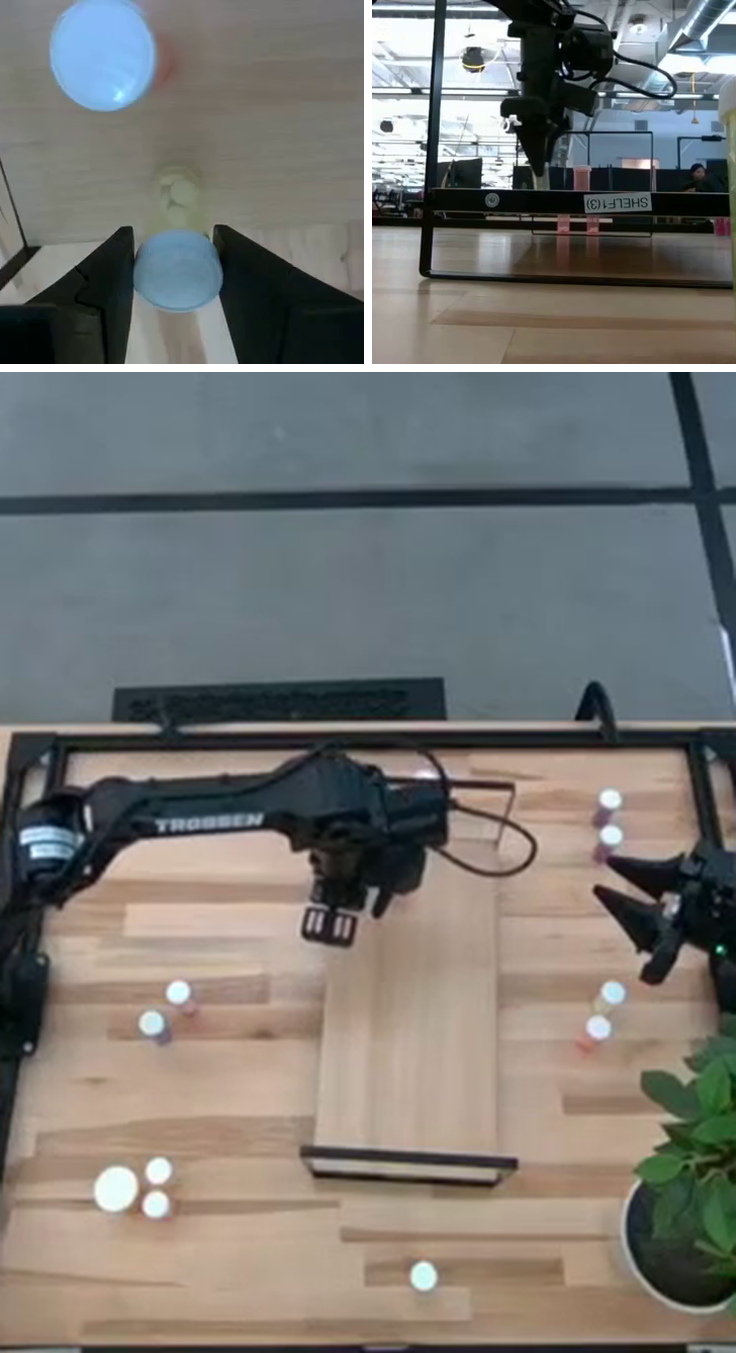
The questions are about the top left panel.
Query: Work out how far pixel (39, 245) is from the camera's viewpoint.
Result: 16 centimeters.
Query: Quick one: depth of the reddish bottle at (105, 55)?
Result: 7 centimeters.
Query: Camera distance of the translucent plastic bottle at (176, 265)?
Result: 9 centimeters.
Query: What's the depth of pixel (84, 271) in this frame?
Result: 7 centimeters.
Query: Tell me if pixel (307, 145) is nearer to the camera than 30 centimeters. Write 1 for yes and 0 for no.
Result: 1
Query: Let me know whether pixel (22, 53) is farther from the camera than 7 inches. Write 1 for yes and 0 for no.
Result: 0
